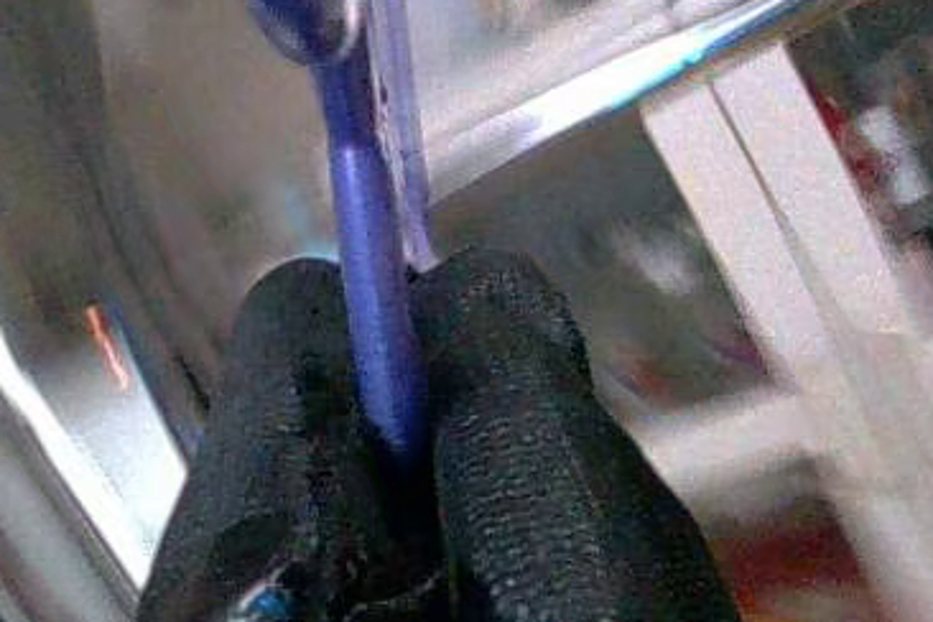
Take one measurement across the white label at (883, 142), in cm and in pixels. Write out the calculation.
True size ≈ 8.5 cm
Endpoints: (865, 110), (915, 199)
Apparent size = √((915 − 865)² + (199 − 110)²) = 102 px
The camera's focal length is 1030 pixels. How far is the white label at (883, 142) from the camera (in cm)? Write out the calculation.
Distance = focal length × true size / apparent size = 1030 × 8.5 / 102 = 85.8 cm
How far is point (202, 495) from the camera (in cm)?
6.7
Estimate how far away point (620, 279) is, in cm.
93.6
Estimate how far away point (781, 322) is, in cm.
88.5
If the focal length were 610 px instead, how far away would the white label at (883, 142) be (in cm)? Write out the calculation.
Distance = focal length × true size / apparent size = 610 × 8.5 / 102 = 50.8 cm
